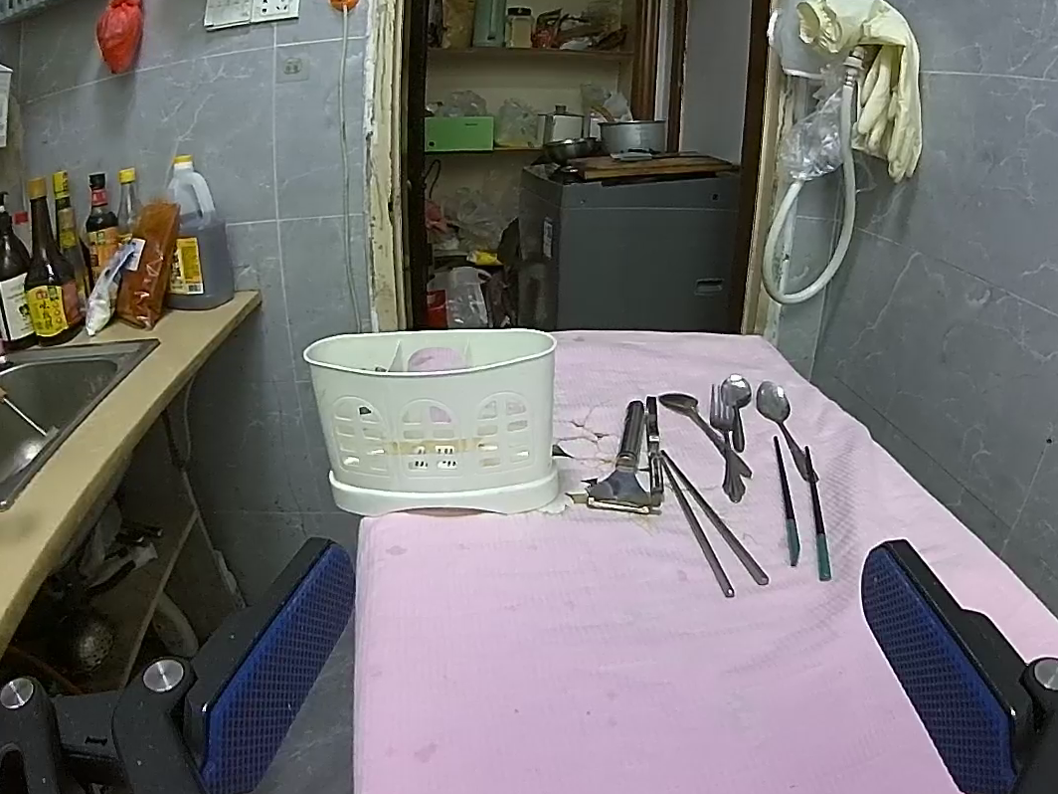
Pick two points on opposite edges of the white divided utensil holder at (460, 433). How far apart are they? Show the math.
Real span ≈ 13.5 cm
Edge pixels: (429, 332), (433, 507)
Span in the image = √((433 - 429)² + (507 - 332)²) = 175 px
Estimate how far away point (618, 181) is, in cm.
137.3
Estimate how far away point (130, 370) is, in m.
0.611
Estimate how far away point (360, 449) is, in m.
0.422
